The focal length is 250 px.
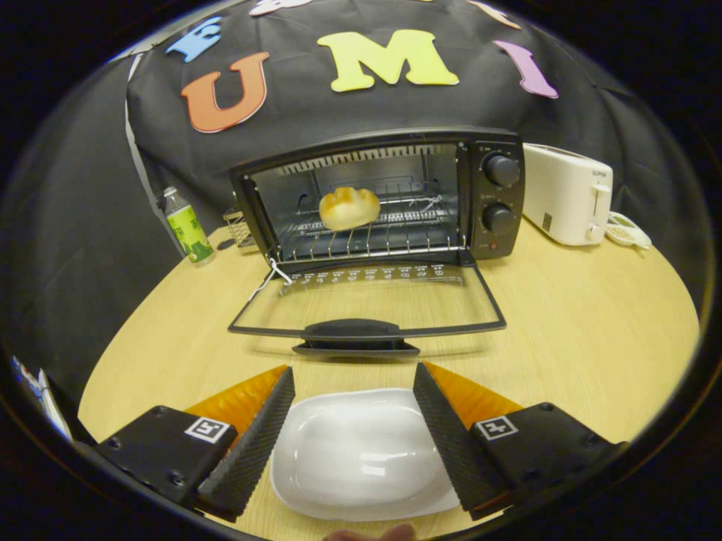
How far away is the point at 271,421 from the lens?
8.9 cm

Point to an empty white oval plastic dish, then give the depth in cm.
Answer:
[359,451], 13.4 cm

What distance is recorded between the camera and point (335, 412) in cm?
16.5

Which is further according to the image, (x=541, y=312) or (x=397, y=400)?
(x=541, y=312)

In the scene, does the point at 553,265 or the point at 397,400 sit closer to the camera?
the point at 397,400

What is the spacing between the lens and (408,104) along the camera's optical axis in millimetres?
468

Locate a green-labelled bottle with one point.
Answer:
(188, 225)

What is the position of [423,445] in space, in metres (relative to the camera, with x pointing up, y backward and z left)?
(-0.146, -0.130, -0.048)

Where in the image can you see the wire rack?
(377, 236)

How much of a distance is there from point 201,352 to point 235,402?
0.698 ft

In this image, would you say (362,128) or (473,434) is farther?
(362,128)

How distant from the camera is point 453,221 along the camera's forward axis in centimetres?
28.9

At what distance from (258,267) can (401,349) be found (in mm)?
305

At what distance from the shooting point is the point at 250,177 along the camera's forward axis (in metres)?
0.248

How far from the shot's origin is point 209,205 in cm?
62.9

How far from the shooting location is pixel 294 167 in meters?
0.241

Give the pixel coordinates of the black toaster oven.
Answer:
(386,195)

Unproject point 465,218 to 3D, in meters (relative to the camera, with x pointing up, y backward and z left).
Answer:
(0.070, -0.261, -0.120)

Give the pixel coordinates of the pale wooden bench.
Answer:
(580, 330)

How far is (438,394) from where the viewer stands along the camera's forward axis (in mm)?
101

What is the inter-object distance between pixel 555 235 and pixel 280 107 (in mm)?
696

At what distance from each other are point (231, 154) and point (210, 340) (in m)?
0.577

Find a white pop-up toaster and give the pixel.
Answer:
(569, 195)
